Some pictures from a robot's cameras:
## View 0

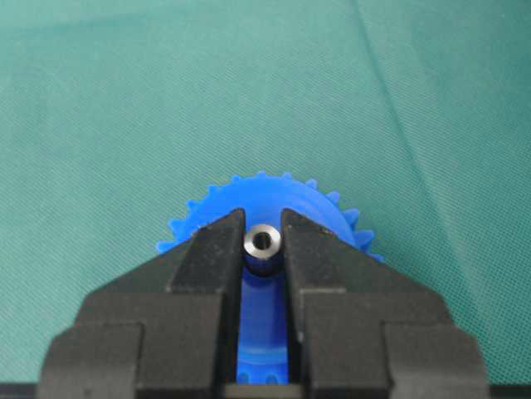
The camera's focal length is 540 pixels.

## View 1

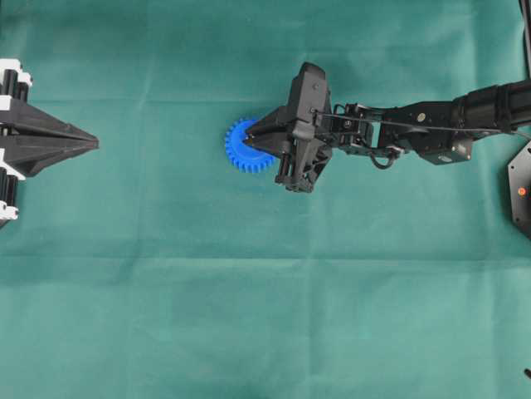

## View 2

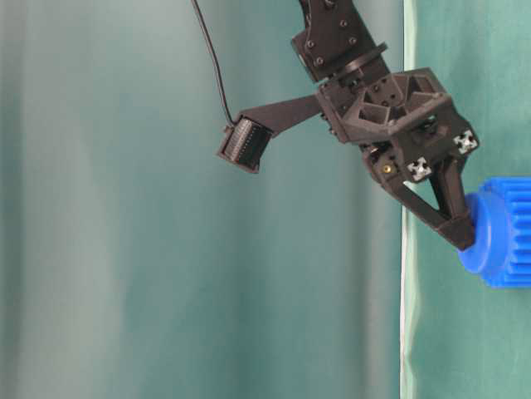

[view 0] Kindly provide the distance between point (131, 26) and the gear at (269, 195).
approx. 5.7 inches
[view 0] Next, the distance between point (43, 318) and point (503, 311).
approx. 6.9 inches
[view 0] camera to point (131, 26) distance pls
approx. 10.7 inches
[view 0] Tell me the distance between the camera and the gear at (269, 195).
approx. 7.1 inches
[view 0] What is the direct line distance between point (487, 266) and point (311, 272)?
approx. 5.2 inches
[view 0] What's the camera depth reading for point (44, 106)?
approx. 9.9 inches
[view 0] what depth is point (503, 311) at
approx. 8.0 inches
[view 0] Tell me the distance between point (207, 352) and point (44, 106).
approx. 8.1 inches
